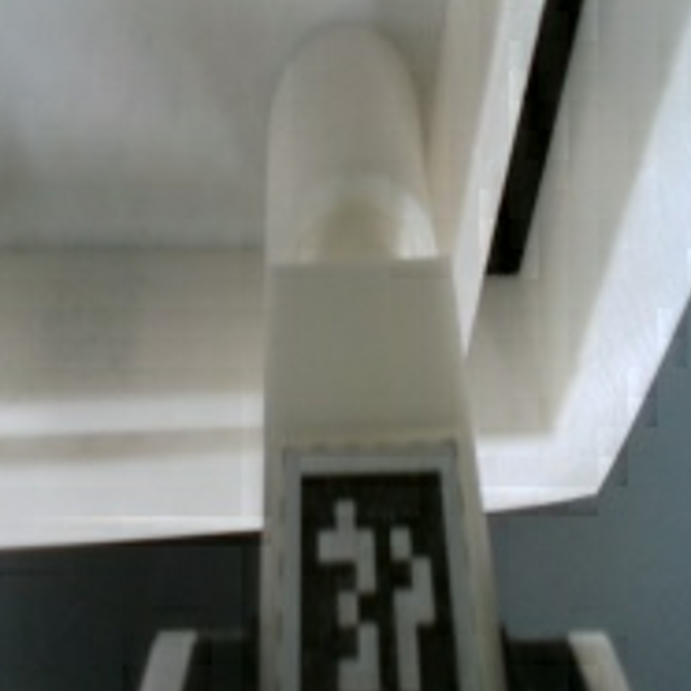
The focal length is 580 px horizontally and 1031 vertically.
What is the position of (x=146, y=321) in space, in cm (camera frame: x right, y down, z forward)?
(-4.6, -0.3, 13.6)

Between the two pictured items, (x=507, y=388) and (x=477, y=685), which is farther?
(x=507, y=388)

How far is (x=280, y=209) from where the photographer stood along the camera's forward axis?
11.2cm

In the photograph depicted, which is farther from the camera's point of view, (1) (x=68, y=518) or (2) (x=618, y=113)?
(1) (x=68, y=518)

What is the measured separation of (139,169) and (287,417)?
73 millimetres

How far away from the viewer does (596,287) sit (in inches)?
4.83

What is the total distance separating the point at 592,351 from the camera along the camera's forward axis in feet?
0.43

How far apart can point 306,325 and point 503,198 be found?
84mm

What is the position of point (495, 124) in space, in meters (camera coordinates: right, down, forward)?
(0.026, -0.021, 0.102)

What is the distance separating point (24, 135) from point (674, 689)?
336 millimetres

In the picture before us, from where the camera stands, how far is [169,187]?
13.5 centimetres

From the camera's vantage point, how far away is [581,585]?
0.823 ft

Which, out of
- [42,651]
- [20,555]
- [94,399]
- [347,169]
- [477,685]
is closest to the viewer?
[477,685]

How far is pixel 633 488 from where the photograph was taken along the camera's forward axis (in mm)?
218

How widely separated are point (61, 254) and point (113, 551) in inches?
3.57

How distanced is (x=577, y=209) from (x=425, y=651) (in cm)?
8.4

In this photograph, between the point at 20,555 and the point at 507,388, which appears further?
the point at 20,555

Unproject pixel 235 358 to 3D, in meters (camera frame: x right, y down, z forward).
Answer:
(-0.025, 0.002, 0.134)

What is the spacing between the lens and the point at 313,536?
0.07m

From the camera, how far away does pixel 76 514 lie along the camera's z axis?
0.475 feet

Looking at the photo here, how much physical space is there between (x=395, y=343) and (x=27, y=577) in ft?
0.60

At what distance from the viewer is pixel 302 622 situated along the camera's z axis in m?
0.07

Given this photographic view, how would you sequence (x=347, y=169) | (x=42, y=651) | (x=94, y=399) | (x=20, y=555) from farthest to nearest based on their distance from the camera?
(x=42, y=651), (x=20, y=555), (x=94, y=399), (x=347, y=169)
